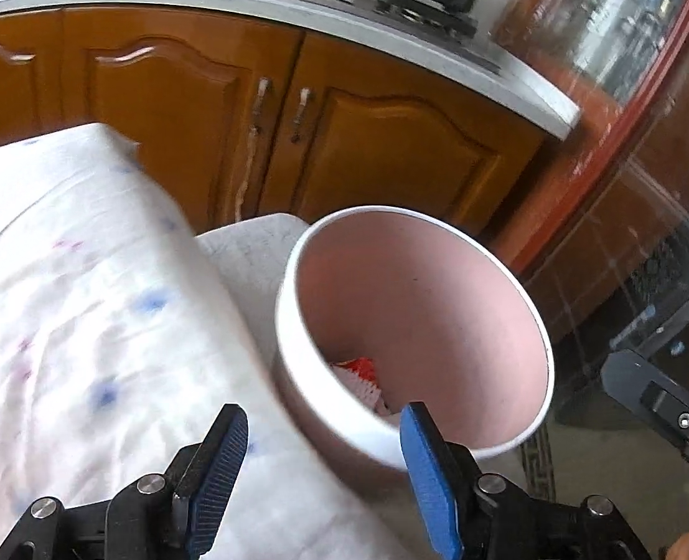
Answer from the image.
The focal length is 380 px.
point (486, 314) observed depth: 319 mm
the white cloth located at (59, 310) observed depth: 172 mm
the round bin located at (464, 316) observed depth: 339 mm
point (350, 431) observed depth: 185 mm
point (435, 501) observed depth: 78 mm
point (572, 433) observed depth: 1114 mm
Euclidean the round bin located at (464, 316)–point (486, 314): 25 mm
